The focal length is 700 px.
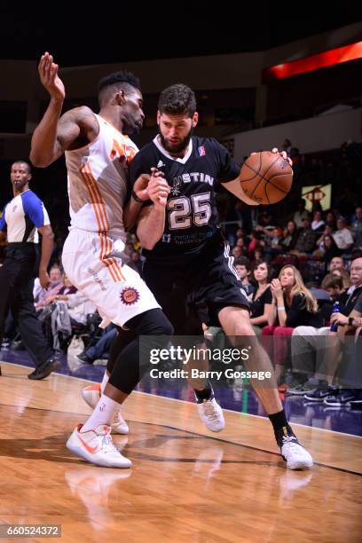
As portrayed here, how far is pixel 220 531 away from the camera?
90.9 inches

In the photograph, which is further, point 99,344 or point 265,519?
point 99,344

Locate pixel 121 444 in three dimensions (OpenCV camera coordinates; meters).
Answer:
(-0.32, 0.95, 3.87)

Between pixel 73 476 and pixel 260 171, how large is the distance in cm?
187

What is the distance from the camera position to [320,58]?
20703mm

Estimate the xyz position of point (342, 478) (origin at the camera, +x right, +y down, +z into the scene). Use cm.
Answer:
(74, 95, 323)

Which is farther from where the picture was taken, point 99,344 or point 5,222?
point 99,344

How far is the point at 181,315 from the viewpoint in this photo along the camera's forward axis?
3947 mm

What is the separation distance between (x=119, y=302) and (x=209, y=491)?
1016 mm

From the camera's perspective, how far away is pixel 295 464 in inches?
131

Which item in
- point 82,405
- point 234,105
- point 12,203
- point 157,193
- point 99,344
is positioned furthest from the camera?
point 234,105

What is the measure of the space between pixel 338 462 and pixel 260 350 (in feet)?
2.29

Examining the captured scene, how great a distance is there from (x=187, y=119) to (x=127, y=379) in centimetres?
133

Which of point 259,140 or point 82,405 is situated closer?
point 82,405

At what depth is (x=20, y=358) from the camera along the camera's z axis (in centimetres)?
937

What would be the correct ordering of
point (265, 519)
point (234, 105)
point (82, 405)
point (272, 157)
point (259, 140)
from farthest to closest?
point (234, 105) > point (259, 140) > point (82, 405) > point (272, 157) > point (265, 519)

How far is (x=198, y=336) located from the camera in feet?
13.3

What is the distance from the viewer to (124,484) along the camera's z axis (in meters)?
2.91

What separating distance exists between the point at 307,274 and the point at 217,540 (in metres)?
8.64

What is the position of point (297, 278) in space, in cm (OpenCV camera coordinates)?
(118, 7, 712)

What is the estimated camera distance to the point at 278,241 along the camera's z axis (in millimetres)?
13227

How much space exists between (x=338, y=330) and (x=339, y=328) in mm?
23

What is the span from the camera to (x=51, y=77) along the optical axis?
3086 mm
